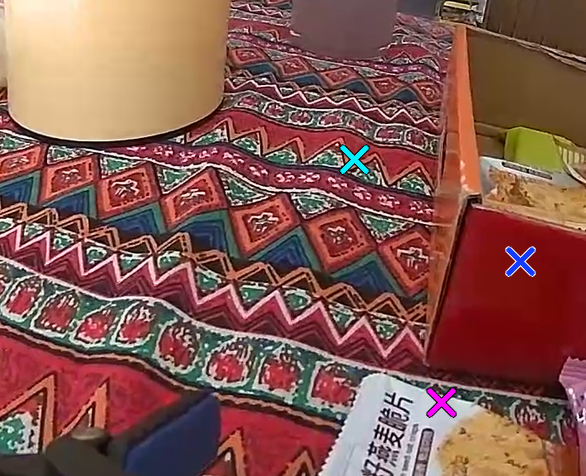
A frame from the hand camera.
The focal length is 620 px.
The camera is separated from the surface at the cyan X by 333 mm.
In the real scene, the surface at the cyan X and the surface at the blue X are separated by 167 mm, point to point.
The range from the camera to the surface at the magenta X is 180 mm.
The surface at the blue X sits 176 mm from the camera.
